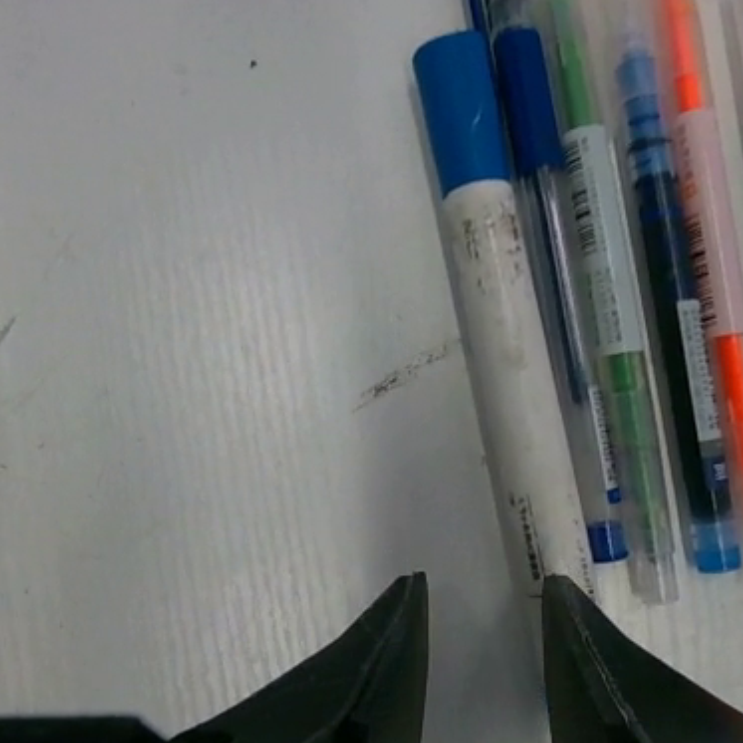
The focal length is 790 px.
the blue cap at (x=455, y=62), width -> The blue cap at (x=455, y=62): about 0.6 inches.
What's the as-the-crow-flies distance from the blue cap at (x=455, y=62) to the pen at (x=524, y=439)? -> I'd say 3.1 inches.
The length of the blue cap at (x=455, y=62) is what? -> Around 1.2 inches, longest side.
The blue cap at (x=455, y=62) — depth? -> The camera is 6.2 inches from the blue cap at (x=455, y=62).
